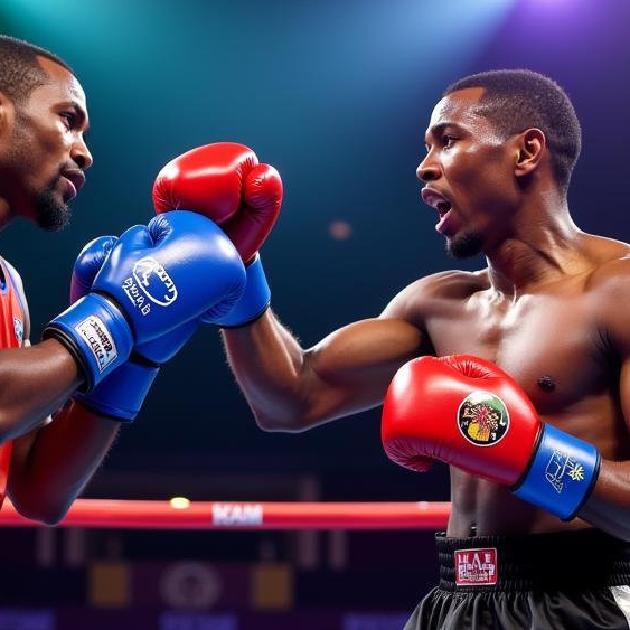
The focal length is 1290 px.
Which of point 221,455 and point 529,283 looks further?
point 221,455

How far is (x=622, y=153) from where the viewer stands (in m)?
8.83

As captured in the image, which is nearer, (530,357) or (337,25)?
(530,357)

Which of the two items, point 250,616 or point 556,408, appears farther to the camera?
point 250,616

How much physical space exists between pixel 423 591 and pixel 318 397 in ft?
27.4

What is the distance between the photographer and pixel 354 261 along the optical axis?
394 inches

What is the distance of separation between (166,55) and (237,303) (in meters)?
5.53

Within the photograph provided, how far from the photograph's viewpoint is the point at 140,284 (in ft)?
6.94

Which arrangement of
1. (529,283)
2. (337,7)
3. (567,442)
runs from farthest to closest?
(337,7) > (529,283) > (567,442)

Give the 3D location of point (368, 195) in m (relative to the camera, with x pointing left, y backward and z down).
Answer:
(-0.38, -9.12, -0.84)

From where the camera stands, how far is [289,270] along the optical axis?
33.1 feet

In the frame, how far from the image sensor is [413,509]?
279 cm

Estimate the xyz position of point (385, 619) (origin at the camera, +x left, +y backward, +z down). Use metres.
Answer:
(-0.59, -10.81, 2.54)

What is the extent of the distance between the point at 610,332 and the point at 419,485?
942 cm

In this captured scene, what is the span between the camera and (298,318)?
10.7 m

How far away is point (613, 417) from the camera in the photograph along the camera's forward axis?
7.40 feet

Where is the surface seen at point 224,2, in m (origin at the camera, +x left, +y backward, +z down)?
(0.53, -7.58, -1.83)

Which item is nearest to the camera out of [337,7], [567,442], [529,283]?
[567,442]

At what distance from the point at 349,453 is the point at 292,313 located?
198 centimetres

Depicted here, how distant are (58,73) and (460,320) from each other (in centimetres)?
91

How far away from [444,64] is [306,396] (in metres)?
5.62

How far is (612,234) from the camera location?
31.3 feet

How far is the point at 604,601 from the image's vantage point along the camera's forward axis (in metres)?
2.13
